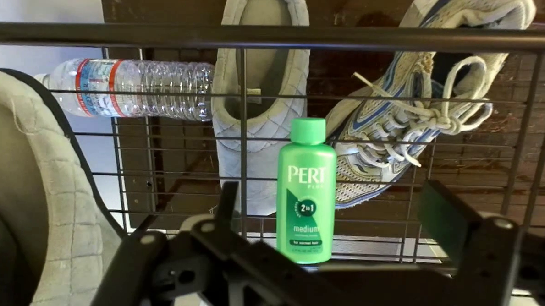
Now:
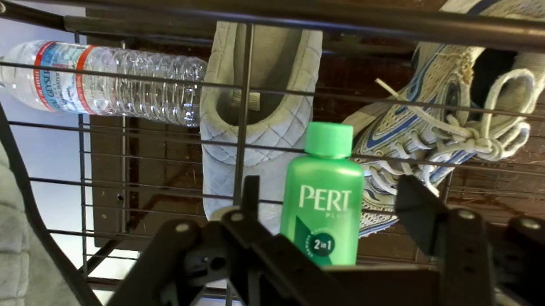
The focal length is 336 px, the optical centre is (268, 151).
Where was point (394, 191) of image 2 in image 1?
[379, 164]
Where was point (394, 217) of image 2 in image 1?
[382, 186]
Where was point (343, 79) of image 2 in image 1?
[339, 65]
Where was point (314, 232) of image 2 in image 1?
[300, 199]
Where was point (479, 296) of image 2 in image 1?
on the gripper
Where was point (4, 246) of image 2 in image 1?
[86, 220]
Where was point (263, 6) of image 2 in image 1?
[251, 35]
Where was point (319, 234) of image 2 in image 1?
[304, 200]
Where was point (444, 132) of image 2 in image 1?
[413, 113]
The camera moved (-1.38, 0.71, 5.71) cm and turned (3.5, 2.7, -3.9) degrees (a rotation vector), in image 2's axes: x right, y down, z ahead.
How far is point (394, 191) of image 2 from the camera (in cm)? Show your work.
Same point in image 1: (379, 164)
Lens distortion: small
Corrected for the turn = (379, 164) rotated by (-3.5, -2.7, 3.9) degrees = (360, 191)
Shift in x = 360 - 394 = -34 px
Pixels from centre = 360 - 268 = 92 px
Depth = (focal length · move right - pixels from centre · move ahead) / shift = (336 · (-1.38) - 92 · 5.71) / (-34) = (-463.68 - 525.32) / (-34) = -989 / (-34) = 29.1 cm
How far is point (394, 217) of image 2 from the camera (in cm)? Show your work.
Same point in image 1: (382, 186)
Lens distortion: small
Corrected for the turn = (382, 186) rotated by (-3.5, -2.7, 3.9) degrees = (362, 213)
Shift in x = 362 - 394 = -32 px
Pixels from centre = 362 - 268 = 94 px
Depth = (focal length · move right - pixels from centre · move ahead) / shift = (336 · (-1.38) - 94 · 5.71) / (-32) = (-463.68 - 536.74) / (-32) = -1000.42 / (-32) = 31.3 cm
